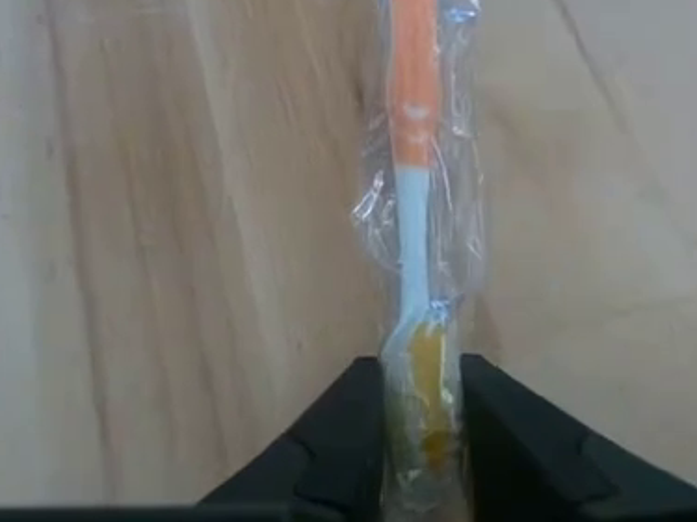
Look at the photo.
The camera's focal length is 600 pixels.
Given the gripper's current pointing direction, how far ahead of the fingertips is the wrapped toothbrush near <413, 142>? Round it. Answer in a sentence. -> To be level with the wrapped toothbrush near <413, 142>, the gripper must still advance 3 cm.
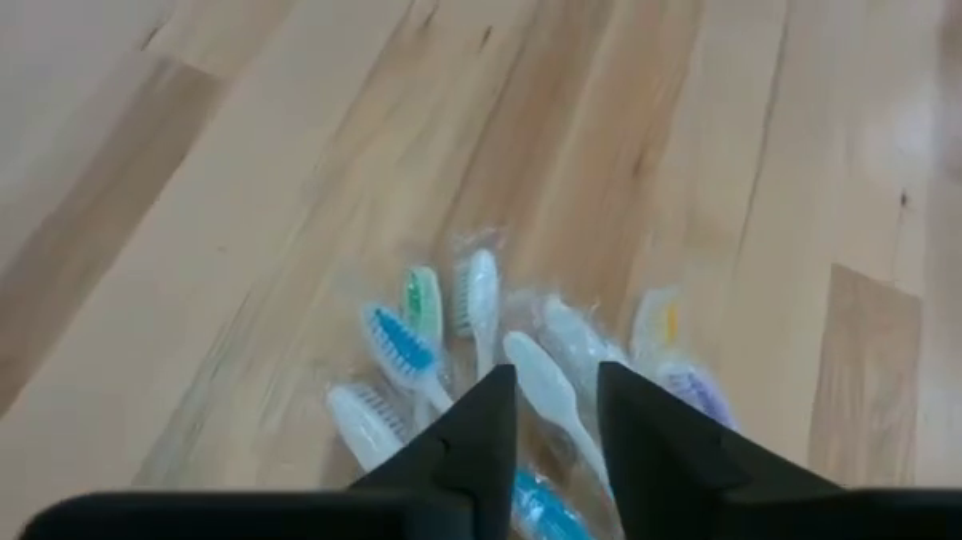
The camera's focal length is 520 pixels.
Given the gripper's current pointing direction, how far ahead of the fingertips is the brush heads near <483, 296>? Round it. Answer in a sentence. -> To be level with the brush heads near <483, 296>, the gripper must still advance 7 cm.
